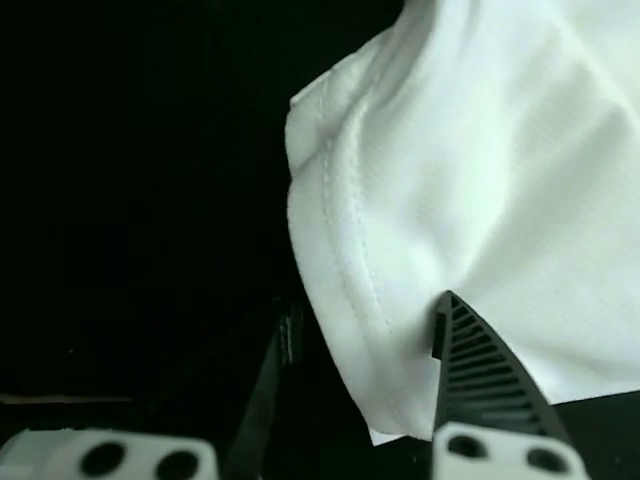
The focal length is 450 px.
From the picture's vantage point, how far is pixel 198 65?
11.4 cm

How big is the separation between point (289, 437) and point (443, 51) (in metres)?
0.135

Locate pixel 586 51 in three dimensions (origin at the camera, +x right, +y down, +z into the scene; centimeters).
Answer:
(7.0, -4.7, 11.7)

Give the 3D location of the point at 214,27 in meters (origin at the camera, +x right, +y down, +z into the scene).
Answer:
(-0.025, -0.051, 0.112)

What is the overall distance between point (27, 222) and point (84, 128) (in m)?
0.033

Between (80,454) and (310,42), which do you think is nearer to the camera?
(80,454)

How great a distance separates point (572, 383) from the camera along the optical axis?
0.148 metres

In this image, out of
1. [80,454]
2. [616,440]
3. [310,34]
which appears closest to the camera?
[80,454]

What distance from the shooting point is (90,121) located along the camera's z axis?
0.387ft

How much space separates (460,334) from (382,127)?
0.056 metres

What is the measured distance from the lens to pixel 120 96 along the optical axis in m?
0.116

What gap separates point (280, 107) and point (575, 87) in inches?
3.09

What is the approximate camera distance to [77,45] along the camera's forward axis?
0.112 m

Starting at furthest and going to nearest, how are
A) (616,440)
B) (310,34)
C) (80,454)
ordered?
(616,440), (310,34), (80,454)

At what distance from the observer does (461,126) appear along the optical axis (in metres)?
0.121

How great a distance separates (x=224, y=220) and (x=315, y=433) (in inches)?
3.40

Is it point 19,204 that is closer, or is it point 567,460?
point 567,460

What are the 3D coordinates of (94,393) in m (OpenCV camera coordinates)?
(-0.073, 0.053, 0.152)

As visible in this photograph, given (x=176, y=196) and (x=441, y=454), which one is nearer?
(x=441, y=454)

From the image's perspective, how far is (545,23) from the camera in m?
0.115

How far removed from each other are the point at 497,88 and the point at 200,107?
7.8 cm

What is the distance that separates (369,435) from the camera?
16.2 cm

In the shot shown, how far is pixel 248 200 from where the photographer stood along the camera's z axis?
12.8 centimetres
